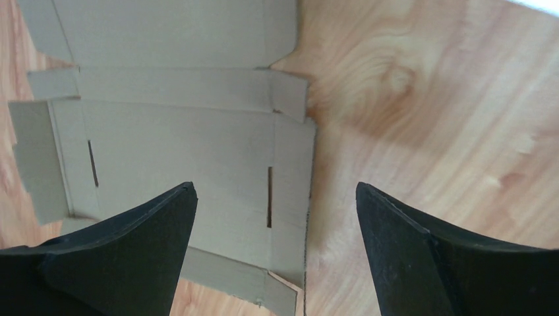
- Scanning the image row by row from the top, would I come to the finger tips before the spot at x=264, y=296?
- Yes
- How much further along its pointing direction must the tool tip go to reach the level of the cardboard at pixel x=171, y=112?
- 9.7cm
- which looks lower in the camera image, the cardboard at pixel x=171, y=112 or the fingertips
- The fingertips
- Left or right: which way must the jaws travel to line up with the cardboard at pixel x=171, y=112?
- Left
